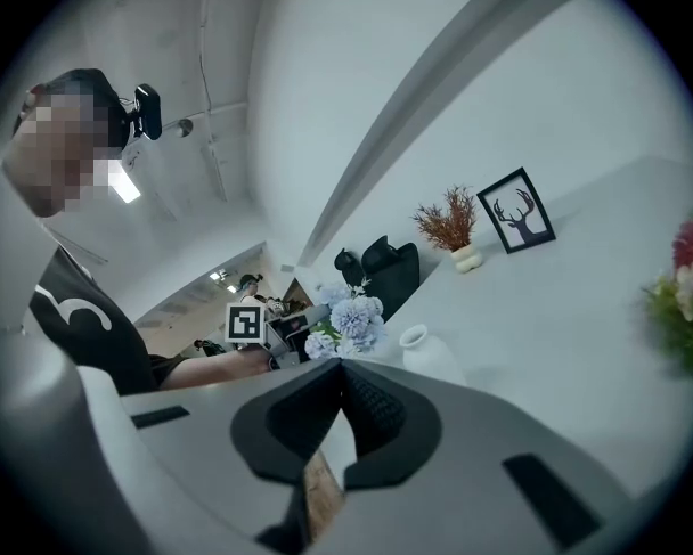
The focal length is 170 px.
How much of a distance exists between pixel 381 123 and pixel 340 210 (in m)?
0.796

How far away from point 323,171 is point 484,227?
1.035m

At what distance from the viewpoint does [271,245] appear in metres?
2.616

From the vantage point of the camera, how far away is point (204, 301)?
4135 mm

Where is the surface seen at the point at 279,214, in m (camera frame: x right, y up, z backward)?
(-0.855, 0.806, -2.063)

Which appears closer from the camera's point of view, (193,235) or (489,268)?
(489,268)

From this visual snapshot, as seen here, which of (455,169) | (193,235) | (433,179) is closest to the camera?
(455,169)

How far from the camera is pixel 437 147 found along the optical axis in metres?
0.633

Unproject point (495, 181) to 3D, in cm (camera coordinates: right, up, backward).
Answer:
(62.1, 40.1, -53.2)

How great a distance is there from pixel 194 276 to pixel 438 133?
3070 millimetres

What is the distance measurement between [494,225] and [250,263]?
4767mm

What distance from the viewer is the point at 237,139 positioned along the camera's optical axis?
5.195ft

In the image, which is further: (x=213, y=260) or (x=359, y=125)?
(x=213, y=260)

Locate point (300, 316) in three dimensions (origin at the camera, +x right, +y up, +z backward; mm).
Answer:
(-82, -69, -297)

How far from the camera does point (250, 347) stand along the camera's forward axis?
0.264m

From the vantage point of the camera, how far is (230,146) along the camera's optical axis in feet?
5.265

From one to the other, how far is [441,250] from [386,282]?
376 mm

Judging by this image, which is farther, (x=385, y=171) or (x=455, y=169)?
(x=385, y=171)

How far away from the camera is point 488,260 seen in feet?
1.506

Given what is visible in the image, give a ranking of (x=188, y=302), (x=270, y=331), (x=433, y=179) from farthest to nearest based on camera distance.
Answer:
1. (x=188, y=302)
2. (x=433, y=179)
3. (x=270, y=331)

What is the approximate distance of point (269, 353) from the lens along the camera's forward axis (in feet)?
0.857

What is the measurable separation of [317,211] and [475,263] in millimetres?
1235

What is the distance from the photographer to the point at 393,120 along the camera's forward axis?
26.40 inches
